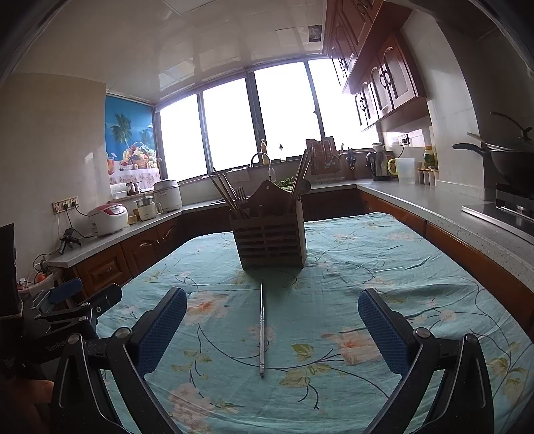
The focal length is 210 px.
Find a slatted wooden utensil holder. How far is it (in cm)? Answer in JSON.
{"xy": [271, 238], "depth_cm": 39.4}
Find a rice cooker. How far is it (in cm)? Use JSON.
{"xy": [108, 219], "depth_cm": 100.4}
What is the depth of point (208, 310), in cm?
29.8
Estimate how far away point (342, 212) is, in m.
1.311
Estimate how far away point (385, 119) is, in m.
1.128
